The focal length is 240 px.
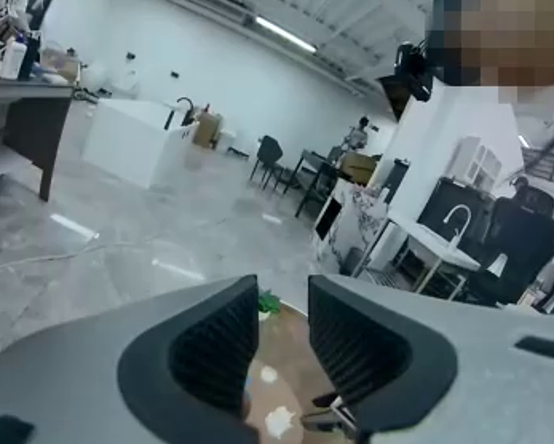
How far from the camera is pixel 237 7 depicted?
2.925 metres

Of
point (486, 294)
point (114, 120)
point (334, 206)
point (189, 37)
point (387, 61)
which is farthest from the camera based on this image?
point (189, 37)

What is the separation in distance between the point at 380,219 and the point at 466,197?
792mm

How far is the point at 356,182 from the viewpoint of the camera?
10.244 ft

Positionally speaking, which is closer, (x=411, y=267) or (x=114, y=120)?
(x=114, y=120)

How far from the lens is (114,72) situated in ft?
11.568

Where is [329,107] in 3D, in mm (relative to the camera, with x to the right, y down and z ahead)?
(1067, -2242, 4332)

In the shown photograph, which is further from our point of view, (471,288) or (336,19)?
(336,19)

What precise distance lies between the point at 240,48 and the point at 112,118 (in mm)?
3191

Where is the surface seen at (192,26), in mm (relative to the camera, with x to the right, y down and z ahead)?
(-1633, -3530, 3349)

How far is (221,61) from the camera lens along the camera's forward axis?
146.94 inches

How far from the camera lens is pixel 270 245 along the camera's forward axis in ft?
7.116

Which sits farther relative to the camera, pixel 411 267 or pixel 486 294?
pixel 411 267

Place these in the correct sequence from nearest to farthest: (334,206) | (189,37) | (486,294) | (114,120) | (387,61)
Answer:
(486,294), (114,120), (334,206), (387,61), (189,37)

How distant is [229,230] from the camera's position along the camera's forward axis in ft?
6.687

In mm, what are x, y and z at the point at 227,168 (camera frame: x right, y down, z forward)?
(-792, -830, 3699)

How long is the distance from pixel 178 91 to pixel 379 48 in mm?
3673

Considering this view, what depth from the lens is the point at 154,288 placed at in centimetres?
116.3

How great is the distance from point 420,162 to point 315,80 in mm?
3073

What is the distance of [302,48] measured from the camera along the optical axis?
368.9 centimetres

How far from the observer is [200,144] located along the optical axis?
4.202 metres

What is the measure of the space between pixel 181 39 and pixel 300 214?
3886mm

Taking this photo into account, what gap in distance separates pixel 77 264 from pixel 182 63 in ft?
13.822
